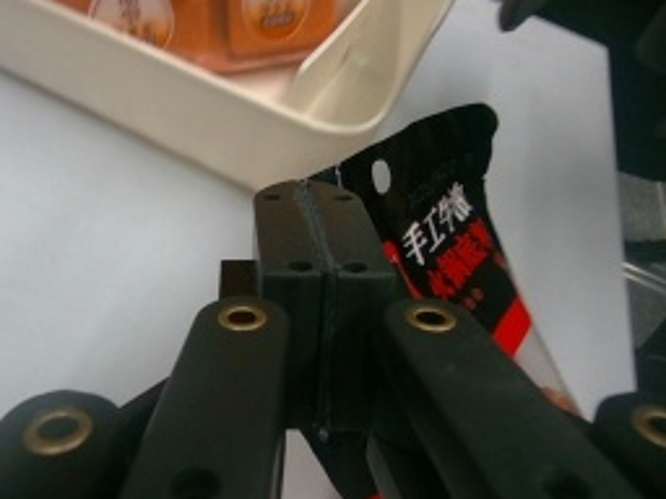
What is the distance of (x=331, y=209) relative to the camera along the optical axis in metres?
0.111

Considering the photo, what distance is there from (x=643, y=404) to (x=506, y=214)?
0.225 meters

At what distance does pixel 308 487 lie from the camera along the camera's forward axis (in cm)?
17.0

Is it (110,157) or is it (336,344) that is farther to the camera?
(110,157)

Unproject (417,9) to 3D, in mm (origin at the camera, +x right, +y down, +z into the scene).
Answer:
(39, -115, 277)

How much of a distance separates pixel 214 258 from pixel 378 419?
0.456 feet

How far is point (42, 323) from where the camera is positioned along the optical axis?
0.574 feet

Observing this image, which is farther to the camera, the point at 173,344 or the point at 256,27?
the point at 256,27

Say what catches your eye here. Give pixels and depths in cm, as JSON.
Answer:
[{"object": "packet", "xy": [443, 240], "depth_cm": 16.1}]

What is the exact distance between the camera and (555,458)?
5.3 centimetres

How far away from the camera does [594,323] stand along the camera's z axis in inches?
10.03

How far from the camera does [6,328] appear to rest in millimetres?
170

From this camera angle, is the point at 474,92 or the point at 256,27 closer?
the point at 256,27

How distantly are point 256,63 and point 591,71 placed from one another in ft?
0.817

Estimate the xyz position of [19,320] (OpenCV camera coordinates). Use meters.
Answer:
(-0.102, 0.023, 0.173)

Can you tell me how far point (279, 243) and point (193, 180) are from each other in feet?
0.481

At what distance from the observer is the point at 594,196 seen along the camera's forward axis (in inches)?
12.32

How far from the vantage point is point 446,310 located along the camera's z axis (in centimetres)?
8.0
